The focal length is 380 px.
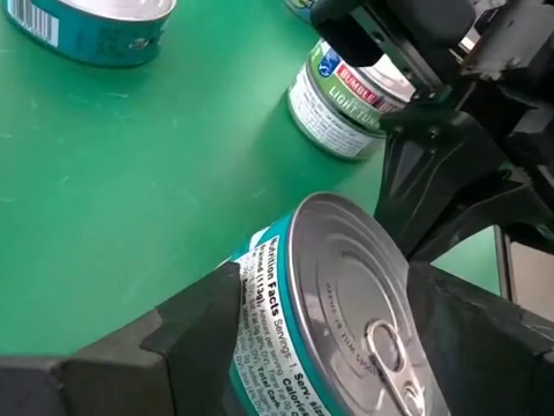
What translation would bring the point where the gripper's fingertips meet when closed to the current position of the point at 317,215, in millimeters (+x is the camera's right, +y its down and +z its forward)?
(-1, -18, 19)

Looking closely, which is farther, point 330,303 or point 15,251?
point 15,251

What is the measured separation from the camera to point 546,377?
54 millimetres

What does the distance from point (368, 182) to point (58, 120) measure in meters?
0.20

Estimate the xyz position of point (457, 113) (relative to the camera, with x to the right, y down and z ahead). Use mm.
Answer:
(67, -35, 135)

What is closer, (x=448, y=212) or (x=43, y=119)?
(x=448, y=212)

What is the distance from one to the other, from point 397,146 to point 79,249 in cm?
14.2

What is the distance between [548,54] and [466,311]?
0.355 feet

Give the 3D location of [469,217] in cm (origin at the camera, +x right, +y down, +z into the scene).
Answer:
(8.3, 0.4, 15.8)

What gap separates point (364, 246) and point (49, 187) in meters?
0.14

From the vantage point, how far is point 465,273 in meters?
0.28

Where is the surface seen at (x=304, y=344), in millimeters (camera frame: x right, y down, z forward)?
(7, 36, 98)

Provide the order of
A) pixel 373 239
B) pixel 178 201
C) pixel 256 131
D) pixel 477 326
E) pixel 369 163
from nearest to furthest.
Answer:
1. pixel 477 326
2. pixel 373 239
3. pixel 178 201
4. pixel 256 131
5. pixel 369 163

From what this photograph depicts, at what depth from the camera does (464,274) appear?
0.28m

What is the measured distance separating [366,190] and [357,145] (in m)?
0.03

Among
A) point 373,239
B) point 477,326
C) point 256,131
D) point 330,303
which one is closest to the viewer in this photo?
point 477,326

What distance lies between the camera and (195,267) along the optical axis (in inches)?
7.07

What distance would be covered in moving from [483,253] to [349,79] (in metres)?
0.20

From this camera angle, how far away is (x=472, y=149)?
0.14 m

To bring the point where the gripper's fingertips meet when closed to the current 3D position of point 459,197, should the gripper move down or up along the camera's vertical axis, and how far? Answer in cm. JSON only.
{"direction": "up", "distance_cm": 2.5}

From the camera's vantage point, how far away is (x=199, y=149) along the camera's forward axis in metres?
0.22

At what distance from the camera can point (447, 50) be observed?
14.3 centimetres

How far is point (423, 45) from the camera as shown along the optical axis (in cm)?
13.9

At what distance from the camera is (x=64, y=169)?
0.567 feet

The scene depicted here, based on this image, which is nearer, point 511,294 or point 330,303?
point 330,303

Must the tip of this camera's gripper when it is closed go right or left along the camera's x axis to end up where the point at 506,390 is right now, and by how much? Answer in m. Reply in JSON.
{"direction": "right", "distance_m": 0.025}

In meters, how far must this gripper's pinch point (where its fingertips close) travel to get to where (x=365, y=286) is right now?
0.03
